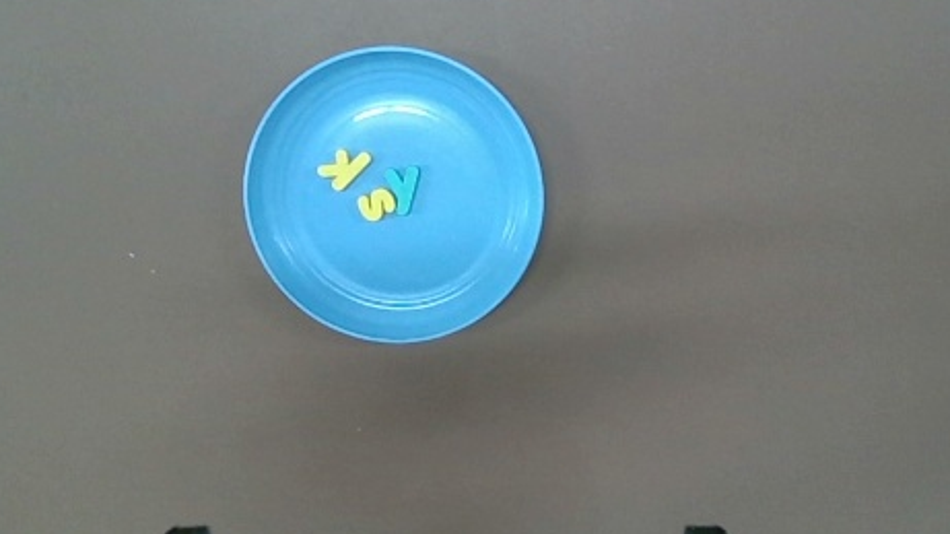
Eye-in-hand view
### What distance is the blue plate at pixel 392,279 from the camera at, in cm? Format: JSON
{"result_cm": 55.5}

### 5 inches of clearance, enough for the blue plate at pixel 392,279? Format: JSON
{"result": false}

